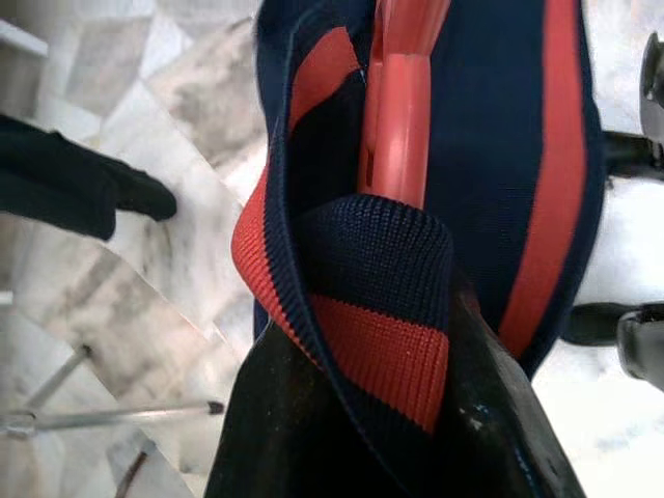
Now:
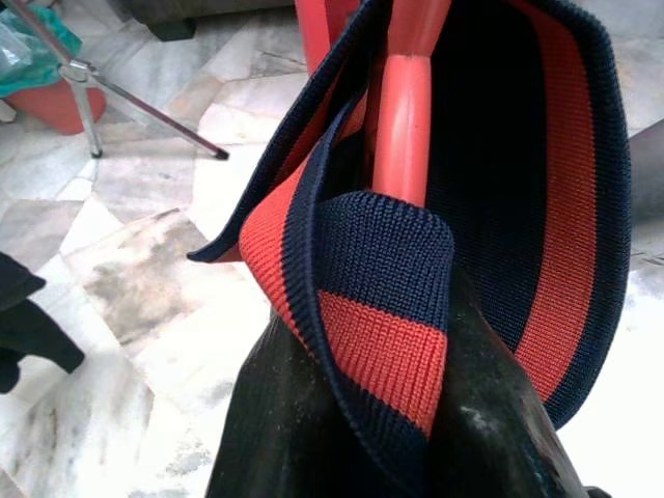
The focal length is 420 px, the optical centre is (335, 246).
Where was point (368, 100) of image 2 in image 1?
moved
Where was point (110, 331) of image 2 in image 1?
[200, 154]
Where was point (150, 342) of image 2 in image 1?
[239, 165]
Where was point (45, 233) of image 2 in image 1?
[122, 58]
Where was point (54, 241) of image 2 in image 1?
[132, 66]
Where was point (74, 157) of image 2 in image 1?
out of view
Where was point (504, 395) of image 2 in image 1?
on the gripper
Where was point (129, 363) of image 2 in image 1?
[221, 185]
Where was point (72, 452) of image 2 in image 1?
[185, 261]
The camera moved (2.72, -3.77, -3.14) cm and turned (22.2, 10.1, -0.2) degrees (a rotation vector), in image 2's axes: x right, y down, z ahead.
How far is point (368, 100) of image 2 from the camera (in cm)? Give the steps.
Match in image 1: it moved, so can't triangulate
Depth by eye ≈ 8.3 cm
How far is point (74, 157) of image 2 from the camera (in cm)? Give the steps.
Match in image 1: out of view, so can't triangulate
Depth by eye ≈ 119.3 cm
